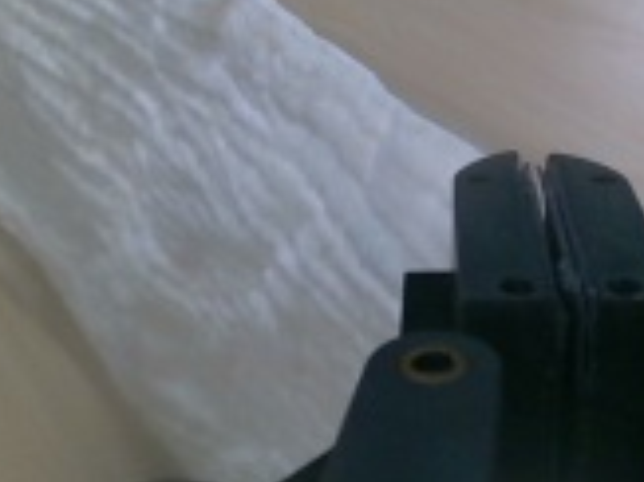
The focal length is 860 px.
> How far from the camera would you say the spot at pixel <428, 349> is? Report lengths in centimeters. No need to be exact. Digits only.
7
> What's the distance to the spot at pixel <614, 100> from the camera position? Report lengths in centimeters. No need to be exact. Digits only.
38
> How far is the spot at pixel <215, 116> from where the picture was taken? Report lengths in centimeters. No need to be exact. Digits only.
21
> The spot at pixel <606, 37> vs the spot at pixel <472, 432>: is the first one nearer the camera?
No
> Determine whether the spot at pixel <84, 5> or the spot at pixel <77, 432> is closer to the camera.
spot at pixel <84, 5>
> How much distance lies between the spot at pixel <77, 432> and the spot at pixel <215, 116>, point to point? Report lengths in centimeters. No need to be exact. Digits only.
16
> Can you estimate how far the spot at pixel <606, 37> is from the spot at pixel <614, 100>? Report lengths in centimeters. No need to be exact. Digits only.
5
